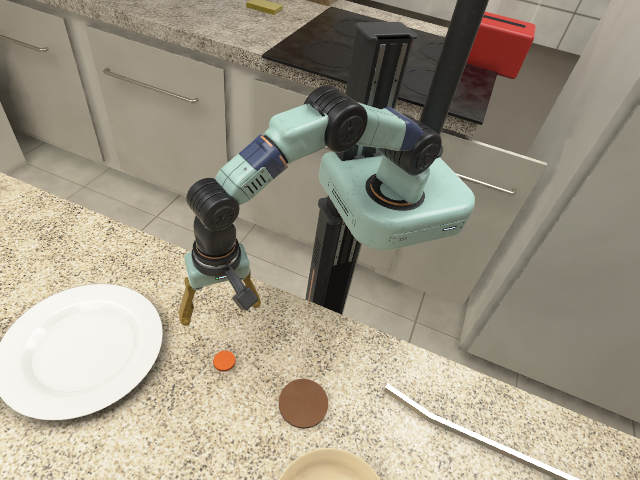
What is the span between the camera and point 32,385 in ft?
2.429

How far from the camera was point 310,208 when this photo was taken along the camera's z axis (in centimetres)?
190.7

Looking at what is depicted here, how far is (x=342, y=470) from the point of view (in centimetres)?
69.9

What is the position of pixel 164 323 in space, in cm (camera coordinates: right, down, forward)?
(-31.2, 16.7, 87.1)

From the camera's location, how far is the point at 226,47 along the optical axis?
154.0cm

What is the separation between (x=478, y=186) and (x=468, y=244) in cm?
27.2

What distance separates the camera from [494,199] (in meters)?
1.542

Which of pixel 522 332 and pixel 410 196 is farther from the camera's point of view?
pixel 522 332

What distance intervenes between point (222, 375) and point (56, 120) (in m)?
2.010

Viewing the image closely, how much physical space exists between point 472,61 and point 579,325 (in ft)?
3.339

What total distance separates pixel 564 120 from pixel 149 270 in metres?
1.444

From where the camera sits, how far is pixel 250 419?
75.9 centimetres

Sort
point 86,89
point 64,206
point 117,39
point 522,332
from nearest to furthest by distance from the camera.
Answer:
point 64,206
point 522,332
point 117,39
point 86,89

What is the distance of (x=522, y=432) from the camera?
0.802 metres

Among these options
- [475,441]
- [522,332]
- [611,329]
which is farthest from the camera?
[522,332]

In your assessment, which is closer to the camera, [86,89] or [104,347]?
[104,347]

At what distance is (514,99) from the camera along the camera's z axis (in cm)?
223.5

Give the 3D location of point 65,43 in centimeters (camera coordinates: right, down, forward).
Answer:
(-108.6, -83.9, 185.4)

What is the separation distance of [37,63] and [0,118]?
34.7 centimetres

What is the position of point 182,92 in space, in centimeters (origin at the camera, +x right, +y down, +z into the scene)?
(-56.2, -60.2, 177.5)

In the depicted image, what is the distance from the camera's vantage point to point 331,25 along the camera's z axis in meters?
1.742

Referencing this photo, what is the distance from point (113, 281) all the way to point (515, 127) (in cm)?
215.1
